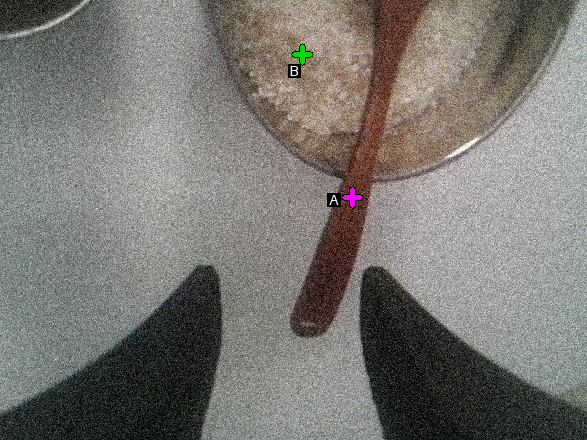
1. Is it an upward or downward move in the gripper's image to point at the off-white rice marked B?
Up.
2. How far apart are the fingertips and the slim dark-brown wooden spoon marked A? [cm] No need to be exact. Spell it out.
Five centimetres.
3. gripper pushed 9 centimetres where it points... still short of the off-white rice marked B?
No.
